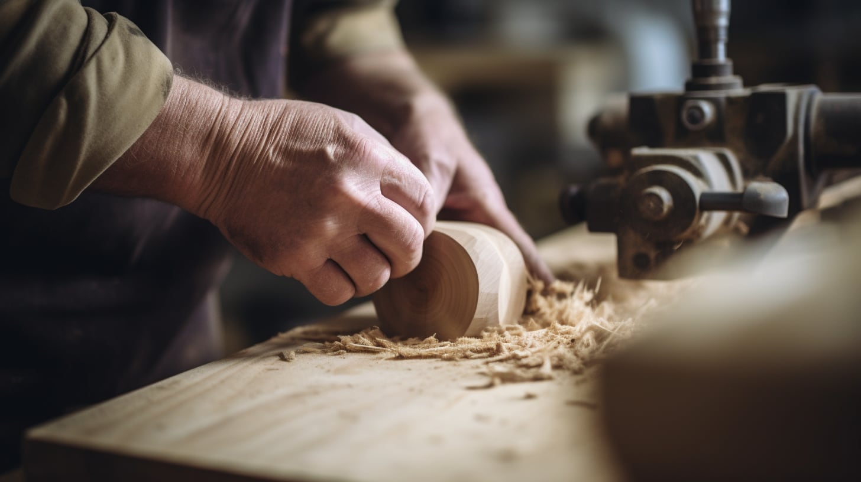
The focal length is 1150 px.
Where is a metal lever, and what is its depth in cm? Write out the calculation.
Position in the image: (750, 199)
Endpoints: (699, 201), (789, 199)
Apparent span = √((789 - 699)² + (201 - 199)²) = 90 px
True span ≈ 5.4 cm
Depth = focal length × true span / apparent span = 1150 × 5.4 / 90 = 69.0 cm
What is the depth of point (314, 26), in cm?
99.8
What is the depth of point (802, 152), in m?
0.752
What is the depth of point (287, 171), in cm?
65.9
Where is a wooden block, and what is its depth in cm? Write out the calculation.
Position in the image: (456, 285)
Endpoints: (381, 319), (522, 257)
Apparent span = √((522 - 381)² + (319 - 257)²) = 154 px
True span ≈ 9.5 cm
Depth = focal length × true span / apparent span = 1150 × 9.5 / 154 = 70.9 cm
